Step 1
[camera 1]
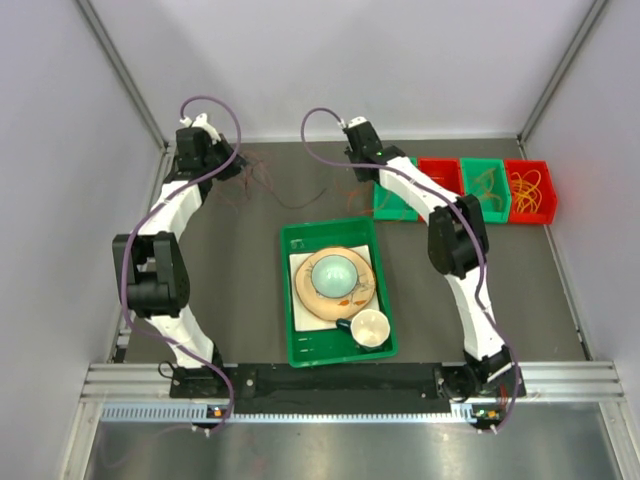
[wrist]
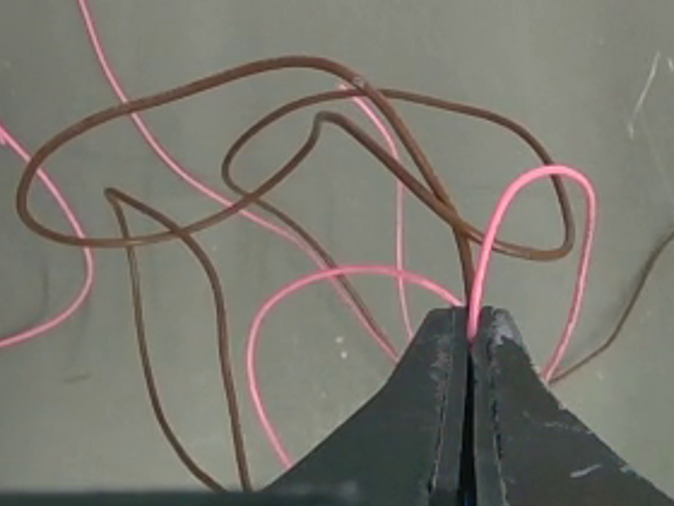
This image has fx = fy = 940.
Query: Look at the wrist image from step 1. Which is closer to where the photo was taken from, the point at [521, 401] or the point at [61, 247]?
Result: point at [521, 401]
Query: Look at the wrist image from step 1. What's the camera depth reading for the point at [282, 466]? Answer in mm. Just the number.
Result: 310
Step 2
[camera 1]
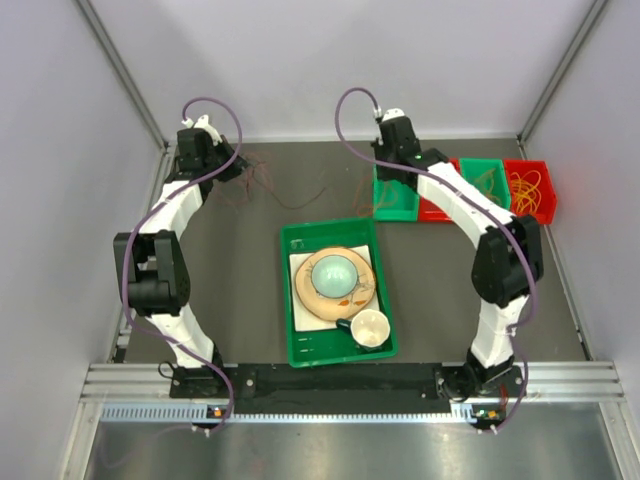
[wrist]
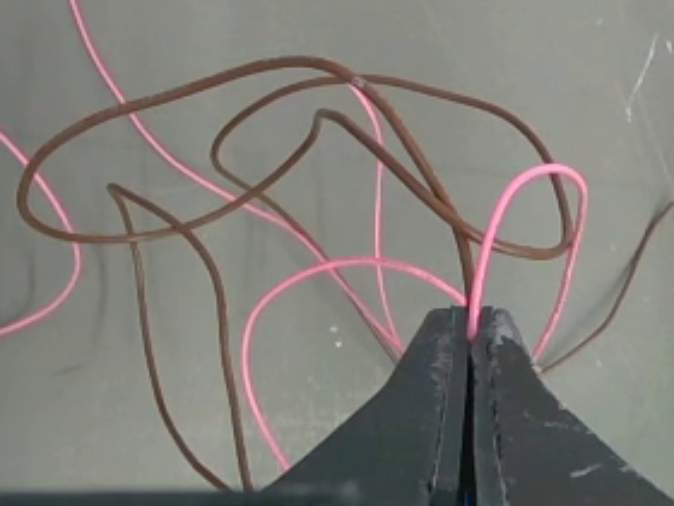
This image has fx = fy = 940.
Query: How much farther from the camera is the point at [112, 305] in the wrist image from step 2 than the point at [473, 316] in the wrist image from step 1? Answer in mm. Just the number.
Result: 145
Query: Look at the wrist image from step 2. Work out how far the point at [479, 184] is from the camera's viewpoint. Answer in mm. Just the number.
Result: 339
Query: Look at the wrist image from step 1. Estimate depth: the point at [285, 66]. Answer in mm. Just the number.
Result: 319
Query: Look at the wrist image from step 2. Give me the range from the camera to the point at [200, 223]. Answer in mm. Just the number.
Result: 298
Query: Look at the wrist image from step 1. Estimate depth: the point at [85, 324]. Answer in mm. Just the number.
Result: 290
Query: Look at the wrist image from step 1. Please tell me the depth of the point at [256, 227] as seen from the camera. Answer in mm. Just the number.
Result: 312
